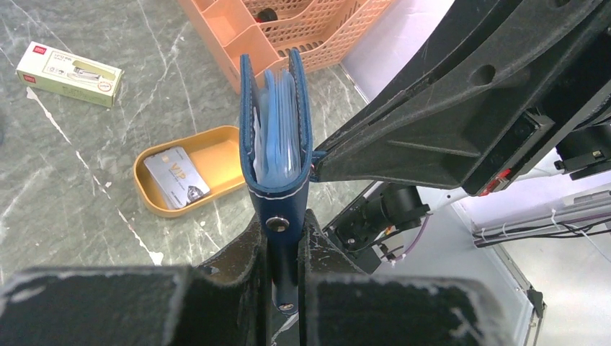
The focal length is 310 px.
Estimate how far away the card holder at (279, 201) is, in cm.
8.5
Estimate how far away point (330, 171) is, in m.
0.146
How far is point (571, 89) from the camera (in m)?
0.128
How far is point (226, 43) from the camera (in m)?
0.608
